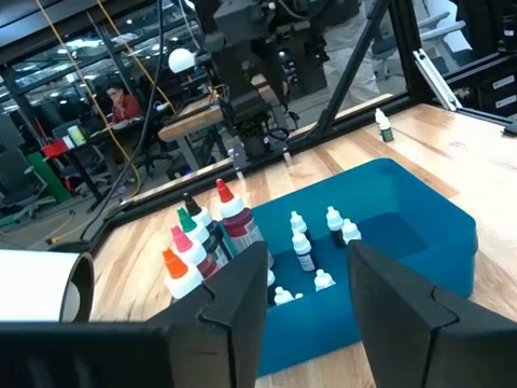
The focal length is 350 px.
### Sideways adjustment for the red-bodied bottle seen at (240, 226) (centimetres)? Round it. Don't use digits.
five centimetres left

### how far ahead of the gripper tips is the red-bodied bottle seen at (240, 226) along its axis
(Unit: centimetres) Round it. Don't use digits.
twenty-five centimetres

